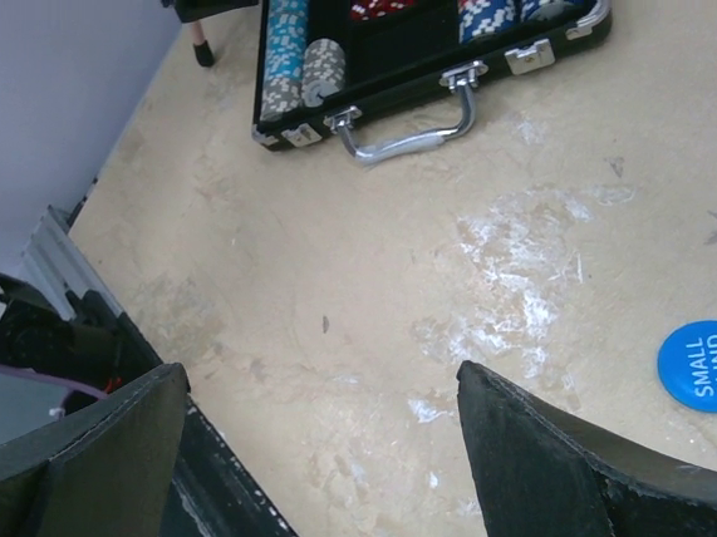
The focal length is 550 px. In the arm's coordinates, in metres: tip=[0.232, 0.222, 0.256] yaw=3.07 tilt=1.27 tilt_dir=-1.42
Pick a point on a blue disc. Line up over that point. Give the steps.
Blue disc: at (713, 364)
Spot straight below the gripper: (545, 471)
Error right in the picture ≈ 0.098 m
Error up in the picture ≈ 0.050 m
Picture right, in the arm's axes = (cos(yaw), sin(yaw)) = (cos(3.07), sin(3.07)) = (-0.997, 0.072)
Picture up, in the arm's axes = (-sin(yaw), cos(yaw)) = (-0.072, -0.997)
Move = error right * picture right + error up * picture up = 0.098 * (-0.997, 0.072) + 0.050 * (-0.072, -0.997) = (-0.101, -0.043) m
New position = tip + move = (0.232, 0.222) + (-0.101, -0.043) = (0.131, 0.179) m
Length of the move = sqrt((-0.101)^2 + (-0.043)^2) = 0.110 m
Lined up before moving (within 0.02 m)? 0.110 >= 0.02, so no
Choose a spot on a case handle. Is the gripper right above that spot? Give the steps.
Case handle: at (458, 80)
Spot straight below the gripper: (545, 471)
Error right in the picture ≈ -0.007 m
Error up in the picture ≈ 0.269 m
Picture right, in the arm's axes = (cos(yaw), sin(yaw)) = (cos(3.07), sin(3.07)) = (-0.997, 0.072)
Picture up, in the arm's axes = (-sin(yaw), cos(yaw)) = (-0.072, -0.997)
Move = error right * picture right + error up * picture up = -0.007 * (-0.997, 0.072) + 0.269 * (-0.072, -0.997) = (-0.012, -0.269) m
New position = tip + move = (0.232, 0.222) + (-0.012, -0.269) = (0.220, -0.047) m
Length of the move = sqrt((-0.012)^2 + (-0.269)^2) = 0.269 m
Lined up (within 0.02 m)? 0.269 >= 0.02, so no
